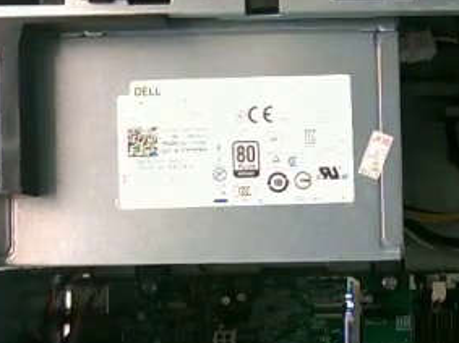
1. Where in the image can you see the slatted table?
I don't see the slatted table anywhere in the frame.
